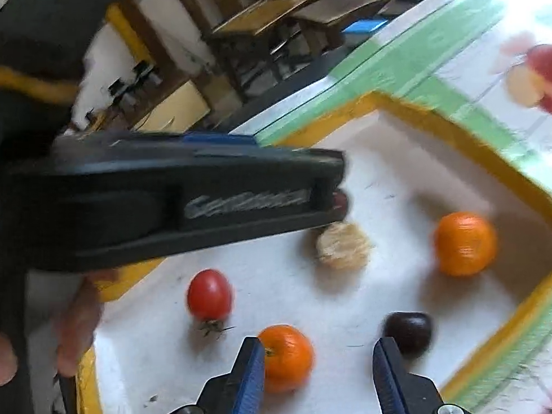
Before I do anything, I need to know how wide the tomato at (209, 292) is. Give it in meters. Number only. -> 0.031
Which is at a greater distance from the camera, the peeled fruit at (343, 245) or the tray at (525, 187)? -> peeled fruit
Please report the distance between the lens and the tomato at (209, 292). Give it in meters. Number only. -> 0.207
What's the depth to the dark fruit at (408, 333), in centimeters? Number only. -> 16.6
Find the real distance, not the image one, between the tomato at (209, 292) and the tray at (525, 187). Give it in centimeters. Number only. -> 19.4
